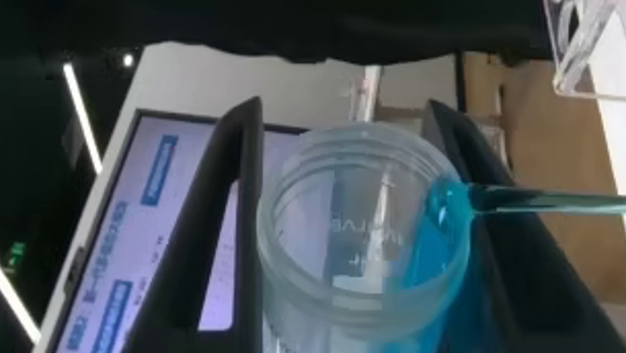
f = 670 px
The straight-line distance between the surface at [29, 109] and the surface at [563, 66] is 5275 mm.
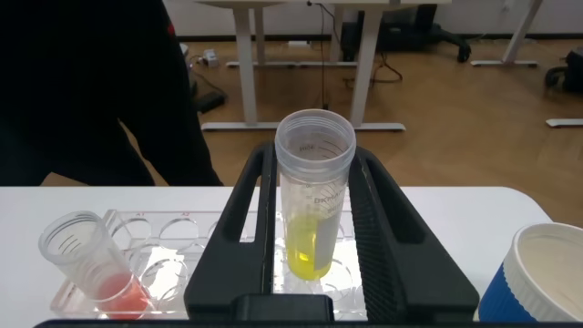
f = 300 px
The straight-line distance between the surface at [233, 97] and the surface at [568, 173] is 1914 mm.
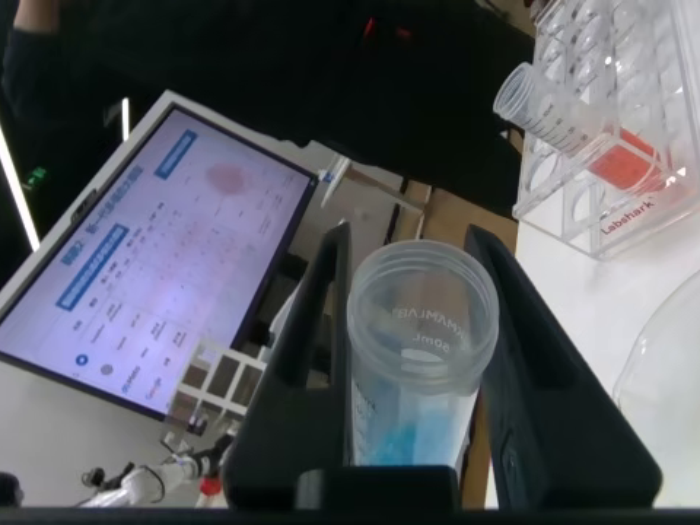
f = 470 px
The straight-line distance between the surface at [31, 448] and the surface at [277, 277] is 1598 mm.
